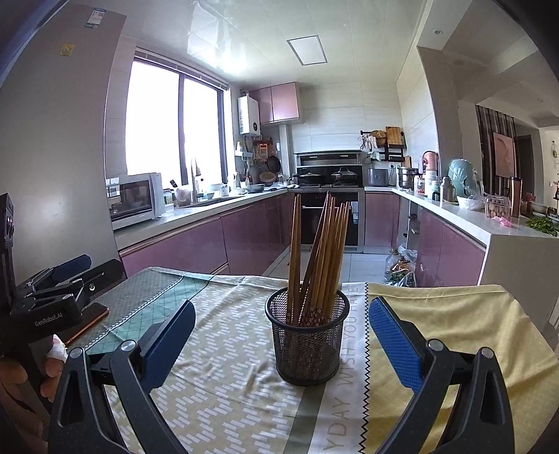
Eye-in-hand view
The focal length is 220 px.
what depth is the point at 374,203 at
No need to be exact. Around 2.2 metres.
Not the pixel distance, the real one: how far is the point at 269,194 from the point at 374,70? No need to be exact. Around 2.1 metres, point to point.
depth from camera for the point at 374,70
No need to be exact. Looks like 1.8 metres.
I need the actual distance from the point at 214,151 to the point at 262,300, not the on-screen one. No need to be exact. Roughly 2.4 metres in a straight line.
